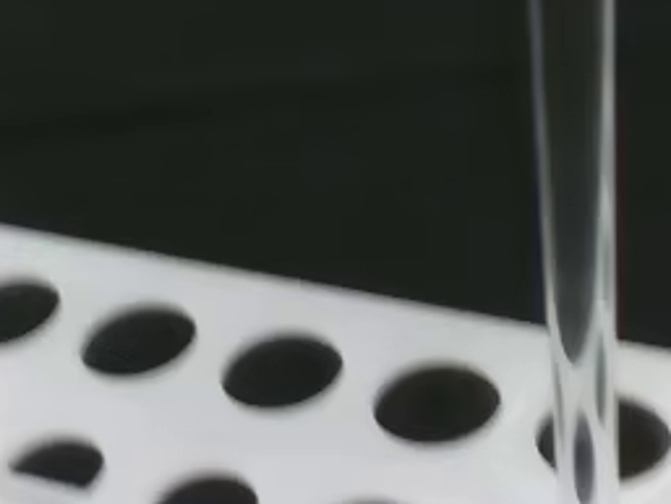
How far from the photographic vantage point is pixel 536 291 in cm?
41.2

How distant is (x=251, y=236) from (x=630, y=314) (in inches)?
4.18

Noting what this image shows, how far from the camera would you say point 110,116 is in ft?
1.604

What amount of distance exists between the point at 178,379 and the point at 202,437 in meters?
0.015

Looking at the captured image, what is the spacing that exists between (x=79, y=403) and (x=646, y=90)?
0.813 feet

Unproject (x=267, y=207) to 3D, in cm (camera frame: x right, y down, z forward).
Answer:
(-1.9, -1.3, 44.8)

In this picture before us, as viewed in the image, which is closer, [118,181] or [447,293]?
[447,293]

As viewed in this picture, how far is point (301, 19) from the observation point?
51.7 cm

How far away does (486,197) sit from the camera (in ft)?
1.447

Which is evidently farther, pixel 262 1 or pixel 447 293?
pixel 262 1

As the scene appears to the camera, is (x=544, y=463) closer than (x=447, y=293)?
Yes

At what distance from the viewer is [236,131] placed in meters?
0.476

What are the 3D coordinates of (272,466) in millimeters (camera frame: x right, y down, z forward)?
(-10, 35, 258)

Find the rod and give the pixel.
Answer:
(580,238)

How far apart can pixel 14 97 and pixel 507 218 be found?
0.168m

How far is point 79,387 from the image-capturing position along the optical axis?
277 millimetres

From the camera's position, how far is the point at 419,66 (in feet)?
1.609

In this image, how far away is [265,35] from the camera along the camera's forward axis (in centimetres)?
51.3
